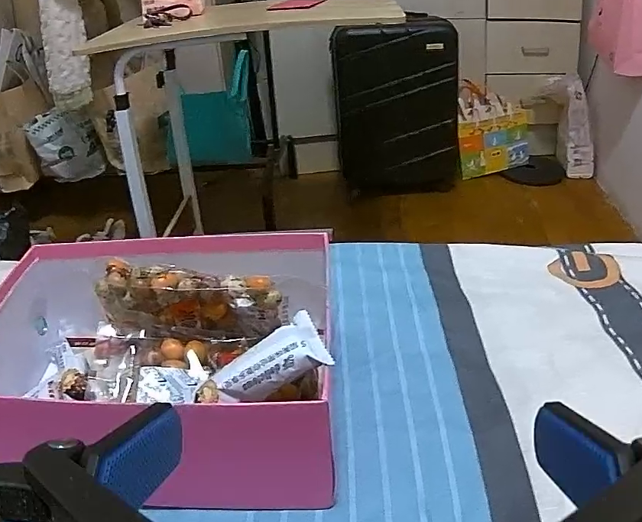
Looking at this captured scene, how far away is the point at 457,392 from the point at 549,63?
5.432 ft

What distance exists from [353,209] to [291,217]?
18.7cm

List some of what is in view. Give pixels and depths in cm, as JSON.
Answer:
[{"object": "white bar wrapper", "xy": [273, 370], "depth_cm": 35.0}, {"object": "bedspread", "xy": [536, 324], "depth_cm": 52.3}, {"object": "pink box", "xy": [238, 454], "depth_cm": 34.2}, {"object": "rolling table", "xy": [238, 26], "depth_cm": 90.1}, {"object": "black suitcase", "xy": [395, 102], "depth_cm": 159.2}]

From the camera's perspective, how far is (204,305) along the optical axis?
0.401 m

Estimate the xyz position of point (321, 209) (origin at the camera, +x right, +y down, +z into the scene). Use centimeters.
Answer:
(0.1, -15.5, 172.7)

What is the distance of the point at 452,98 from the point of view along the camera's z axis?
5.223ft

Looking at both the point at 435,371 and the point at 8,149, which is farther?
the point at 8,149

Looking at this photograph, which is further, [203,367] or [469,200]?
[469,200]

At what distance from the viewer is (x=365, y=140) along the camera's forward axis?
166.0 centimetres

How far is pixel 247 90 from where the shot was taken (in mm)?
1752

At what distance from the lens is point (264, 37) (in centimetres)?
166.5

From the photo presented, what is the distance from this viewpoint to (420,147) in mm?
1674

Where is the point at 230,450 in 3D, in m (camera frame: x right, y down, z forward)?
(-0.057, 0.117, 0.340)

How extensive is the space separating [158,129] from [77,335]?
1125mm

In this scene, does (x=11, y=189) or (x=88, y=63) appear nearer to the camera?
(x=88, y=63)

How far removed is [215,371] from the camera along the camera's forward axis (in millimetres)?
393

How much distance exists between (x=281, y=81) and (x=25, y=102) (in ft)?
2.674

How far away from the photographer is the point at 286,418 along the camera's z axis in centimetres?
32.6
